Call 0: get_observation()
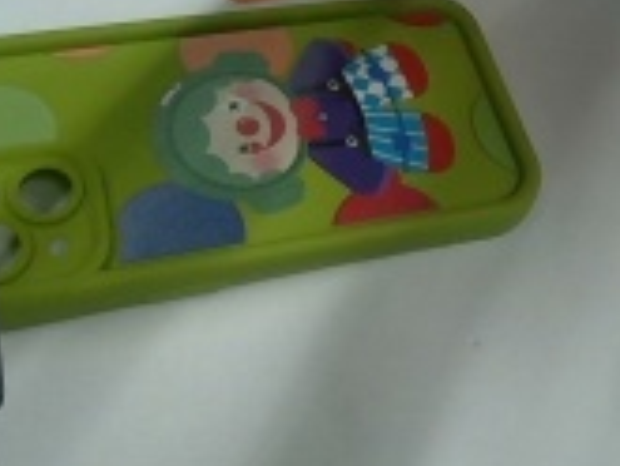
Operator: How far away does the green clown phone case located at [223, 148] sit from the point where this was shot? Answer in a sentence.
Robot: The depth is 20.5 cm.
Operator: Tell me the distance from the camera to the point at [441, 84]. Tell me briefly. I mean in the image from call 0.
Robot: Somewhere near 22.3 cm.
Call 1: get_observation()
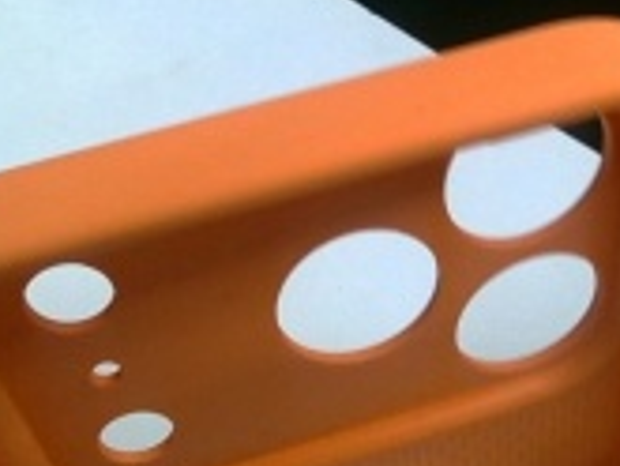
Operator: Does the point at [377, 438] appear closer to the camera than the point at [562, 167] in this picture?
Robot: yes
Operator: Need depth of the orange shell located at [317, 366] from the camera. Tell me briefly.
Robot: 7.9 cm from the camera.
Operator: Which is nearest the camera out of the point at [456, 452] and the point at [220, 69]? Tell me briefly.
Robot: the point at [456, 452]
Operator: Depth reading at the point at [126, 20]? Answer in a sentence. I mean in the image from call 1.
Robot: I'd estimate 40.3 cm.
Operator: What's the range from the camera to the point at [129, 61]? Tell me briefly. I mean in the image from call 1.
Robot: Approximately 38.0 cm.
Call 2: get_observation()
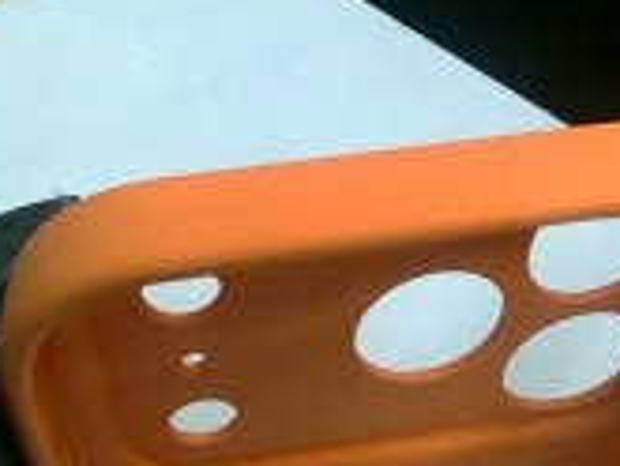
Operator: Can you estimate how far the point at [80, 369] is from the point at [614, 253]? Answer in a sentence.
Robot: I'd say 34.5 cm.
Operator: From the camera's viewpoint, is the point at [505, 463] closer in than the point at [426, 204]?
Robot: no
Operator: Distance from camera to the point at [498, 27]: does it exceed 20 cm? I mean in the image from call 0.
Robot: yes
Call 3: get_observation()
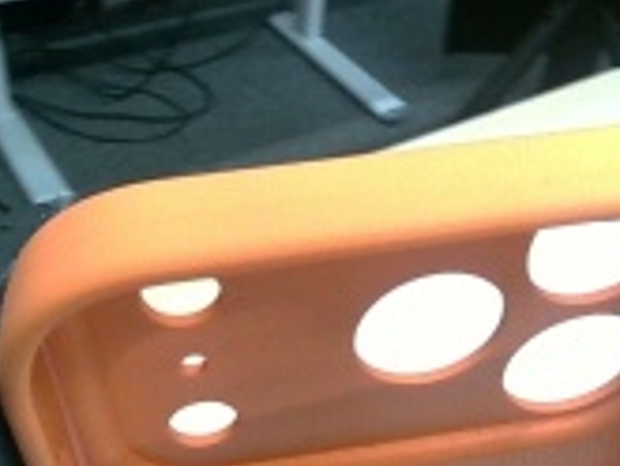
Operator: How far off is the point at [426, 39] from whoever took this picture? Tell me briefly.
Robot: Roughly 206.0 cm from the viewpoint.
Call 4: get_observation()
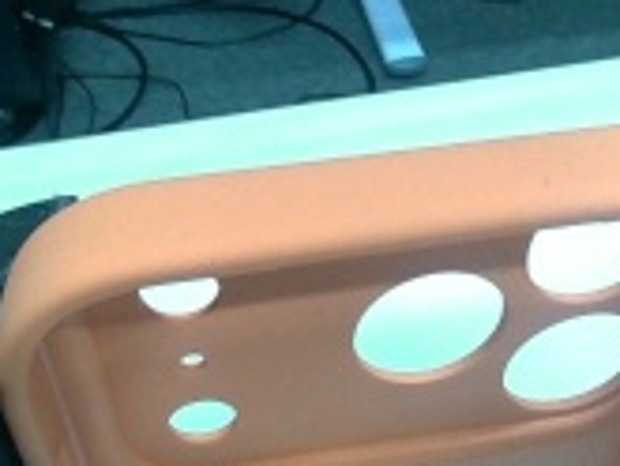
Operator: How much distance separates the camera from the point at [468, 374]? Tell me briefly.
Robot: 8.4 cm.
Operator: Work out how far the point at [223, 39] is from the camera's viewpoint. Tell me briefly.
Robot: 145.0 cm.
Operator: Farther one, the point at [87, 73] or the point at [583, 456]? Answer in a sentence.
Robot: It would be the point at [87, 73].
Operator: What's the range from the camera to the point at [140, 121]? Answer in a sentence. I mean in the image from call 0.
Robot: The depth is 20.5 cm.
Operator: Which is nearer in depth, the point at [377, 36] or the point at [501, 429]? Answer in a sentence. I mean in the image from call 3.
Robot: The point at [501, 429] is nearer.
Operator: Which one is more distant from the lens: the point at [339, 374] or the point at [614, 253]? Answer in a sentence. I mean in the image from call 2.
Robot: I think the point at [614, 253].
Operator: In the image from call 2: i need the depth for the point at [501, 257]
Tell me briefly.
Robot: 7.7 cm.
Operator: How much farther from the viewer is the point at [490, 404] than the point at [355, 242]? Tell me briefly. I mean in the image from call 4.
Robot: 2.5 cm more distance.
